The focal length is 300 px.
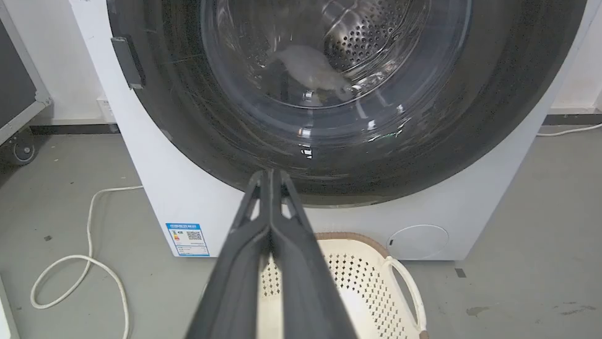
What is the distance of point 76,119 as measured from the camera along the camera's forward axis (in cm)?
106.2

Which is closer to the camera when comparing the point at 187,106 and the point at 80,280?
the point at 187,106

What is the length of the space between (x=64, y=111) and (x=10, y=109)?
195mm

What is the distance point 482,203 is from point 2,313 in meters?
0.939

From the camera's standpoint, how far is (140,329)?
558mm

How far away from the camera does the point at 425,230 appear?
0.585 metres

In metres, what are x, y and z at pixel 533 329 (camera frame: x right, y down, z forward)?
(0.422, 0.291, 0.570)

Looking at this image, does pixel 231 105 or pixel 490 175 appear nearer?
pixel 231 105

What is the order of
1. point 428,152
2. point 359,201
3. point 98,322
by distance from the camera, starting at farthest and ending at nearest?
point 98,322 > point 359,201 > point 428,152

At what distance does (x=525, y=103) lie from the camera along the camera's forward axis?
35.2cm

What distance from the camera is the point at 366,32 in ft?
1.275

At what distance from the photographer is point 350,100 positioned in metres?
0.446

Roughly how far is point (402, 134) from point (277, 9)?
22.5 centimetres

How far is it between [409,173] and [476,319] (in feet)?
1.195

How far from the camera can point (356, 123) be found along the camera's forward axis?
45.6cm

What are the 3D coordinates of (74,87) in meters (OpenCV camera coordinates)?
(-0.803, -0.289, 0.984)

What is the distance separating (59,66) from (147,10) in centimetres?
91.6

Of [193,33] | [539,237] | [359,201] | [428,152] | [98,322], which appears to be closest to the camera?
[193,33]

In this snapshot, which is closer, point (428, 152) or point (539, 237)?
point (428, 152)

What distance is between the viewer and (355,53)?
407 mm

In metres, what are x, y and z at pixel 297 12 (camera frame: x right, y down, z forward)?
(-0.004, -0.197, 0.373)

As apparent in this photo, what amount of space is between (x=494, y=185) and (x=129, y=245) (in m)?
0.773

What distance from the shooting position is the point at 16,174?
936 millimetres
